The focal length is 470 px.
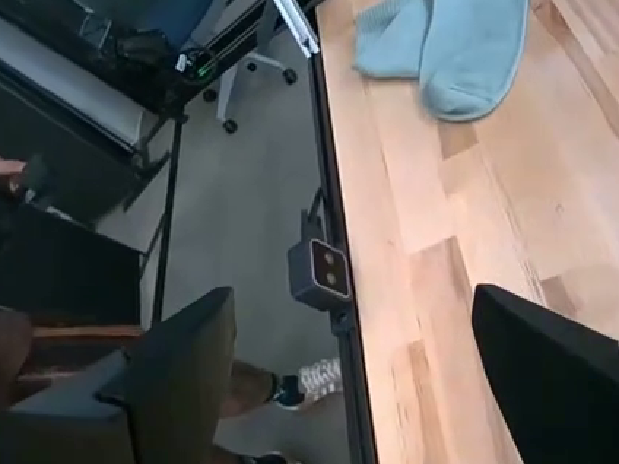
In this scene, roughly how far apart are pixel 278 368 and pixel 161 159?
1.762 meters

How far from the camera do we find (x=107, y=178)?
290.1 centimetres

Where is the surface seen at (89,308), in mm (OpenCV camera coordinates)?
(-967, 337, 2103)

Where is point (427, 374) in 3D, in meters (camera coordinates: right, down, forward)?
(0.082, 0.100, 0.332)

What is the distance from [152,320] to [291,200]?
90.8 centimetres

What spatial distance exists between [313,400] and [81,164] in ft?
6.979

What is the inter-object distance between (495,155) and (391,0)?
9.12 inches

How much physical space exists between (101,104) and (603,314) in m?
3.269

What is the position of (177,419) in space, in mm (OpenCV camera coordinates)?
(-20, 29, 73)

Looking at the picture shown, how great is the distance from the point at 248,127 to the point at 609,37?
6.918ft

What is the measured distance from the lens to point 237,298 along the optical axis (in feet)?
6.166

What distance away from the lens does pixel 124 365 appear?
69 millimetres

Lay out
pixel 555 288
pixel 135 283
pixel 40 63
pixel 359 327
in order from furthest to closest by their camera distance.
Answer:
1. pixel 40 63
2. pixel 135 283
3. pixel 359 327
4. pixel 555 288

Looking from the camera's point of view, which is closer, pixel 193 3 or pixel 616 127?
pixel 616 127

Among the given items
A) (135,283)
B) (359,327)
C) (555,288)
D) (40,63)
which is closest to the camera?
(555,288)

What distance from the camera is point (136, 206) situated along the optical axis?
284.7cm

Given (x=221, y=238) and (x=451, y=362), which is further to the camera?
(x=221, y=238)

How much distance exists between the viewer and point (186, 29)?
2.058 metres

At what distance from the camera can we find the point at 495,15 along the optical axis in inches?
16.27

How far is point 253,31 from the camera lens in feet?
2.261

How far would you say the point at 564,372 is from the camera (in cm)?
7.3

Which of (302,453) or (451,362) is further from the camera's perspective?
(302,453)

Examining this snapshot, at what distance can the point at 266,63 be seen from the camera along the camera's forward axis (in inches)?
98.24
